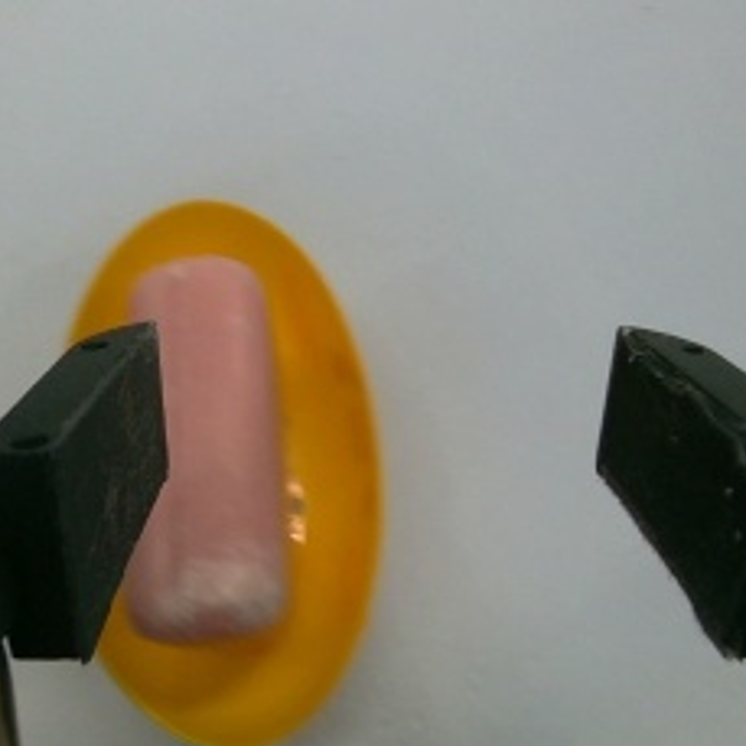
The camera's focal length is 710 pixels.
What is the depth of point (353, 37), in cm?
29.0
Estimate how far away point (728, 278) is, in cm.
25.7
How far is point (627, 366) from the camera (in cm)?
10.2
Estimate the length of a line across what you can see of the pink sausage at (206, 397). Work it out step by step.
True size ≈ 8.9 cm
Edges: (206, 258), (206, 640)
Size in the image = 640 − 258 = 382 px
